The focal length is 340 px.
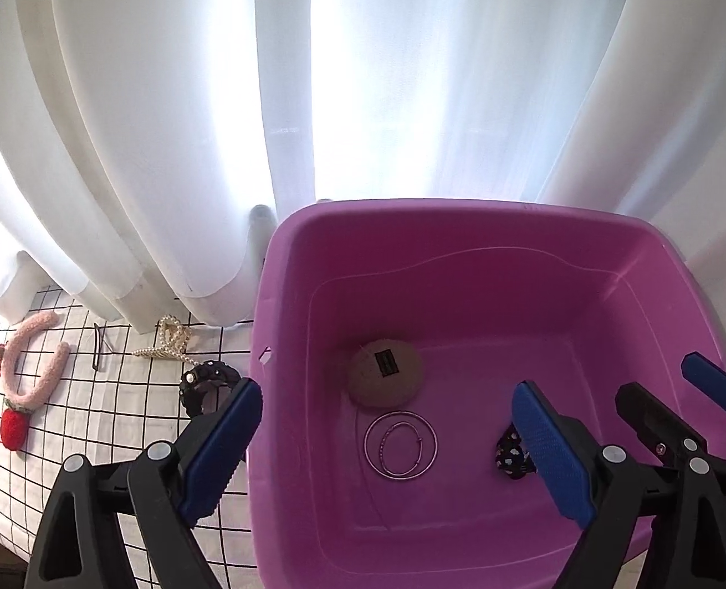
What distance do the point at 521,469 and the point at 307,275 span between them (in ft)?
0.887

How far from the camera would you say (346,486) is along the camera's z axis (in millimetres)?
288

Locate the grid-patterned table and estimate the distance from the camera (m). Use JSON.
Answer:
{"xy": [111, 418], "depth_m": 0.305}

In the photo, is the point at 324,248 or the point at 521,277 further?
the point at 521,277

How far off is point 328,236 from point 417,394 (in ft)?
0.646

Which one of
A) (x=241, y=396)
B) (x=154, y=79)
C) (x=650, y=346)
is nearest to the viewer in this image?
(x=241, y=396)

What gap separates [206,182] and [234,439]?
0.229 meters

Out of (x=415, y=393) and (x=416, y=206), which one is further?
(x=415, y=393)

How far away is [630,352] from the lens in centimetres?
27.8

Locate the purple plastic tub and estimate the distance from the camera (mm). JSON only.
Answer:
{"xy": [288, 274], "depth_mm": 201}

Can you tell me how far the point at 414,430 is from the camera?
1.045ft

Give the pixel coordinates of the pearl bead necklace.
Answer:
[172,343]

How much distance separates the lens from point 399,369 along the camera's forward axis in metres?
0.317

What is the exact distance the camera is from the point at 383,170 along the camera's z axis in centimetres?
29.5

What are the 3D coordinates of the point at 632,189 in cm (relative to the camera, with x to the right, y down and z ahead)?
(24.6, -9.7, 23.1)

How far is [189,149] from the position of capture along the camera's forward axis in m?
0.218

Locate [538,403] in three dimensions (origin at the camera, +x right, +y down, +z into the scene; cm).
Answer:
(5.2, 3.3, 8.9)

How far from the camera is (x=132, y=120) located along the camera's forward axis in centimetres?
17.0

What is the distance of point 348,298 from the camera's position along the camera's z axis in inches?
11.51

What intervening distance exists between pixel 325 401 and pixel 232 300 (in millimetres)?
152
